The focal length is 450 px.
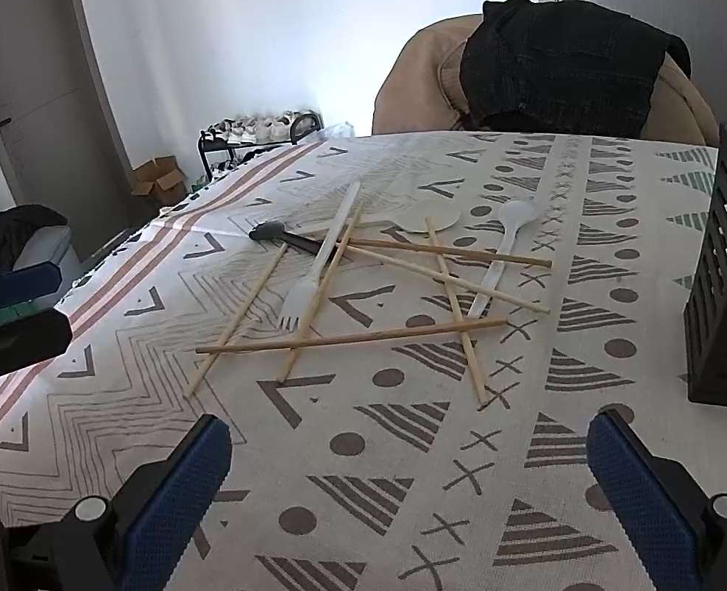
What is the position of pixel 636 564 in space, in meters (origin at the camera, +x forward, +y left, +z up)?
(0.127, -0.101, -0.105)

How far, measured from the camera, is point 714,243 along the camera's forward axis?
17.1cm

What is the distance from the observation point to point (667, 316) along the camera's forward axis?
0.739 ft

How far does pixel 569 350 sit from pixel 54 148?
109.93 inches

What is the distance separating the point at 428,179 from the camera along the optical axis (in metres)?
0.434

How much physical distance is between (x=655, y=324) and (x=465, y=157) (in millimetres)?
301

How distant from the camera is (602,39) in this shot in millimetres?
477

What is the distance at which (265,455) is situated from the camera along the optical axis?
8.55 inches

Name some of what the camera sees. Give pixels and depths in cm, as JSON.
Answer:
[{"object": "black spork", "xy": [279, 235], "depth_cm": 39.7}, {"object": "patterned cloth", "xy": [408, 590], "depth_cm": 14.7}, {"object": "dark garment", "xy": [561, 76], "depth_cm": 50.9}, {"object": "white plastic fork", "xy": [318, 259], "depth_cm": 34.8}]

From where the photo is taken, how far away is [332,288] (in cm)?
32.7

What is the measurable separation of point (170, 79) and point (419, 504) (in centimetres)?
264.8

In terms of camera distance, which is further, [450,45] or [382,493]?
[450,45]

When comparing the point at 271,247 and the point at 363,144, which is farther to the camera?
the point at 363,144

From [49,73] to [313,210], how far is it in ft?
8.457

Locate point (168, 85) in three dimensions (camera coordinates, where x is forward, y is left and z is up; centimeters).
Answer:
(222.0, 114.5, 118.4)

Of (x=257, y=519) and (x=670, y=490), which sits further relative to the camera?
(x=257, y=519)

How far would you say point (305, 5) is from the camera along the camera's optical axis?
166.3 cm

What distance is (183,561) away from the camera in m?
0.172
